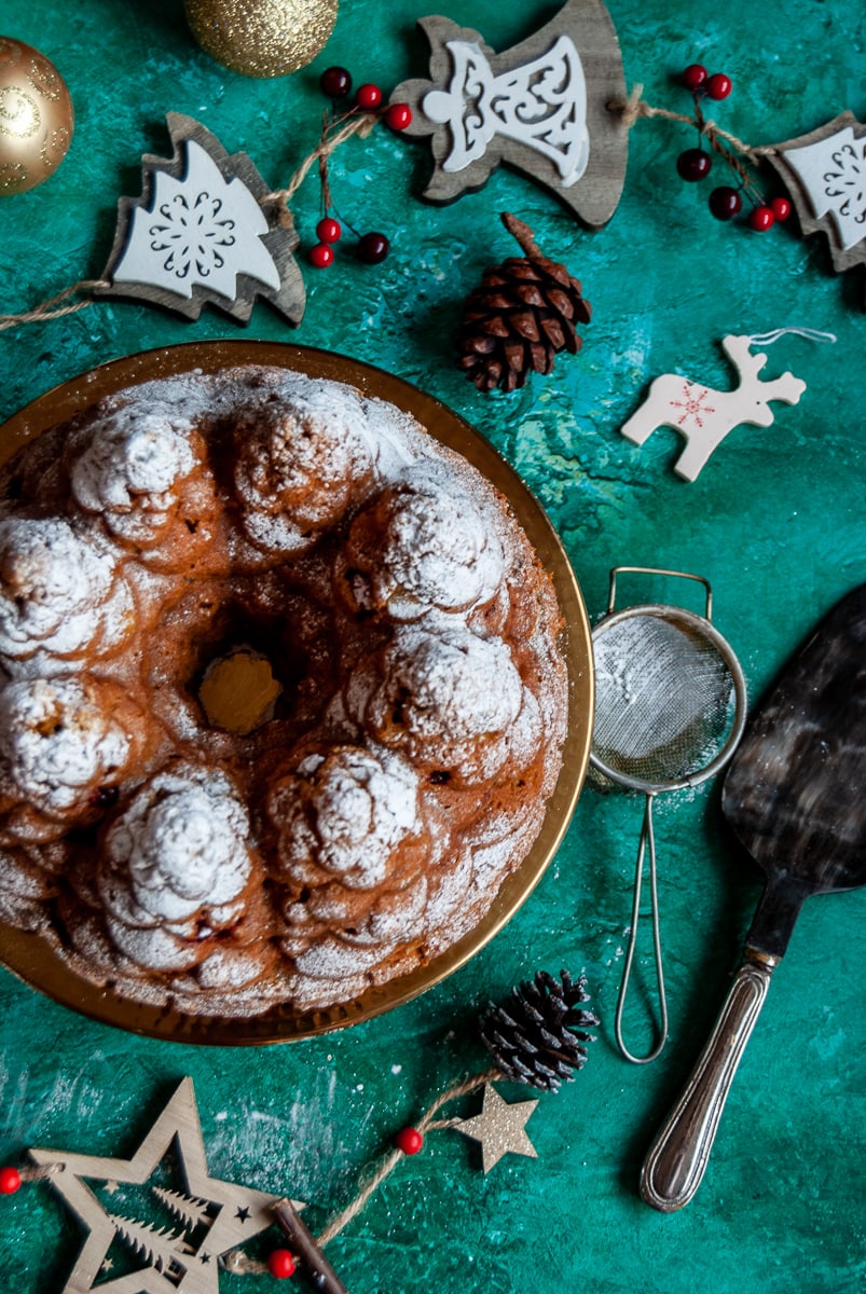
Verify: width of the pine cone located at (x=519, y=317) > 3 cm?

Yes

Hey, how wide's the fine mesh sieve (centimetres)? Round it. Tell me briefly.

Just about 6 cm.

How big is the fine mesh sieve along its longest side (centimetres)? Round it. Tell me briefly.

Around 20 cm long.

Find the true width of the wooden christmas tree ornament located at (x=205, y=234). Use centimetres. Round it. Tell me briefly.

Something like 9 cm.

